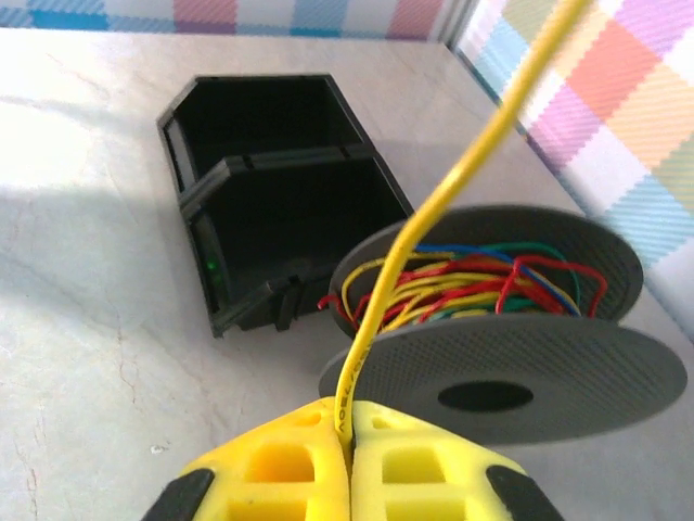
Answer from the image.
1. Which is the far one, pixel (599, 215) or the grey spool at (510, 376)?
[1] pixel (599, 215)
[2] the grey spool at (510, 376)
[1]
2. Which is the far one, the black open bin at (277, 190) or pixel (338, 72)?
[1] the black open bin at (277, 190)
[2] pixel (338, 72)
[2]
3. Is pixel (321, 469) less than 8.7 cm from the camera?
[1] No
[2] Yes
[2]
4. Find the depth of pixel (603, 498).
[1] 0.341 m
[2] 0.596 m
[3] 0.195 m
[1]
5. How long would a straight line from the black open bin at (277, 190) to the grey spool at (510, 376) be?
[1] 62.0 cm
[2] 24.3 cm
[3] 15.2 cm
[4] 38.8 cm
[2]
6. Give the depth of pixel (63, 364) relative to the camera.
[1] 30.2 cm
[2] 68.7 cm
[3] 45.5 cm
[1]
